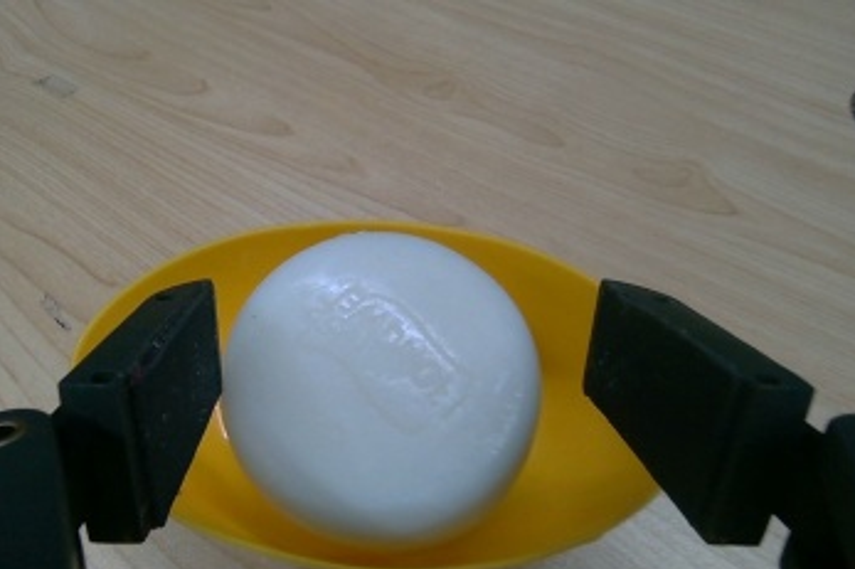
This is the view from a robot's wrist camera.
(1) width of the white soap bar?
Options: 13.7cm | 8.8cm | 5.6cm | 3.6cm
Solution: 5.6cm
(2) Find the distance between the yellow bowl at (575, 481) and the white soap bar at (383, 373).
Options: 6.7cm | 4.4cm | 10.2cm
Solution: 4.4cm
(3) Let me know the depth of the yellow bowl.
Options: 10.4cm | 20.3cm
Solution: 10.4cm
